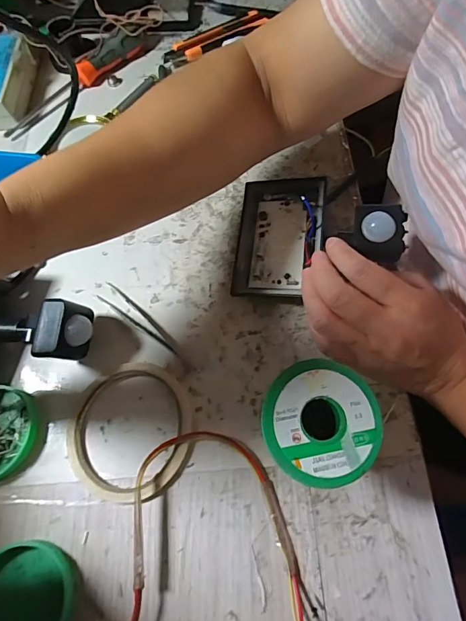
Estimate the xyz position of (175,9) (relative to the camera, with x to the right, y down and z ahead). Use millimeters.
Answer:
(-73, -388, 450)

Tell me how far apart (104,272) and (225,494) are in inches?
8.12

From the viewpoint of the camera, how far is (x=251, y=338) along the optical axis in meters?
0.33

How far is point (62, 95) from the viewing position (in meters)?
0.43

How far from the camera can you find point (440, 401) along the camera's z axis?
0.29 meters

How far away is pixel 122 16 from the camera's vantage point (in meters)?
0.43

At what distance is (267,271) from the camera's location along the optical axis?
13.23 inches

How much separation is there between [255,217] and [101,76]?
280 mm

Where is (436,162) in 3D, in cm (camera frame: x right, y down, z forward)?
(12.6, -9.3, 22.3)

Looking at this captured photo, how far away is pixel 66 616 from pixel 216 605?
3.62 inches

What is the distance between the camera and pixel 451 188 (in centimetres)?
22.7

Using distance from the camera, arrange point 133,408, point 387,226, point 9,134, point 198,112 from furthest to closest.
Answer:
1. point 9,134
2. point 133,408
3. point 387,226
4. point 198,112

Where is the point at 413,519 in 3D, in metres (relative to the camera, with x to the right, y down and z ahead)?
(0.121, 0.134, 0.276)

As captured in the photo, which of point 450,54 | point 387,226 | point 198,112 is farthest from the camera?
point 387,226

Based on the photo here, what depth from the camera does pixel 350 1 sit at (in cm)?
19.6

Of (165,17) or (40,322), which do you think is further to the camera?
(165,17)

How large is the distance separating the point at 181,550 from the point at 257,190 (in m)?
0.28

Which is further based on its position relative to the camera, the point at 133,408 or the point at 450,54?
the point at 133,408

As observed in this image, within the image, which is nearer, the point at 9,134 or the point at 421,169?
the point at 421,169

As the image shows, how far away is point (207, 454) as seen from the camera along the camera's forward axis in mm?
303

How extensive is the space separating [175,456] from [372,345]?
0.528 ft

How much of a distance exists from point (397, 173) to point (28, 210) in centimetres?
25.1

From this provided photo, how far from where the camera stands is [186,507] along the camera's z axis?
29.5 centimetres
